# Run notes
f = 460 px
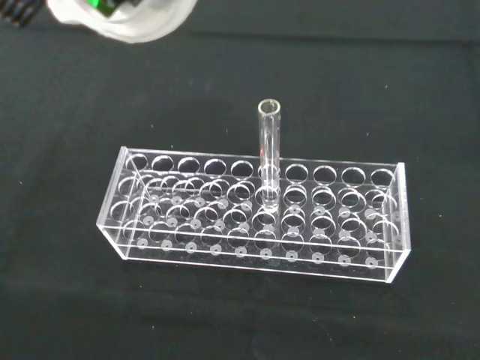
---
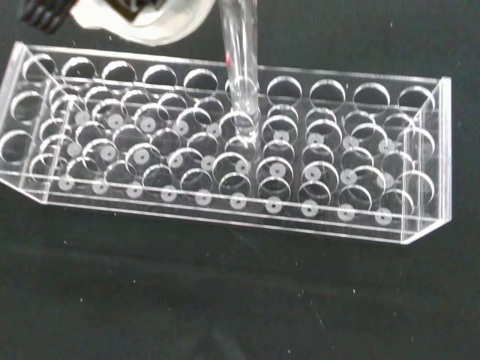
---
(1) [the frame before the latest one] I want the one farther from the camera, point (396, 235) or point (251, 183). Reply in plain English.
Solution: Point (251, 183) is farther.
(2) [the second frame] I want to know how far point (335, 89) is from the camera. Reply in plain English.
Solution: Maybe 32.9 cm.
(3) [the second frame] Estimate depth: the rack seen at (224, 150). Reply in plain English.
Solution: About 32.0 cm from the camera.
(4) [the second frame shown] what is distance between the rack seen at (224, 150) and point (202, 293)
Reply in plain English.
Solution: I'd say 9.9 cm.
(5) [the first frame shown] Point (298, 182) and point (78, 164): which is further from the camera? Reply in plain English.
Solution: Point (78, 164) is the farther one.
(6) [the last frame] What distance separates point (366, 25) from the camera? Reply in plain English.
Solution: It's about 35.1 cm away.
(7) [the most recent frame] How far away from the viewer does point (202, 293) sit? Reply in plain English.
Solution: Approximately 29.4 cm.
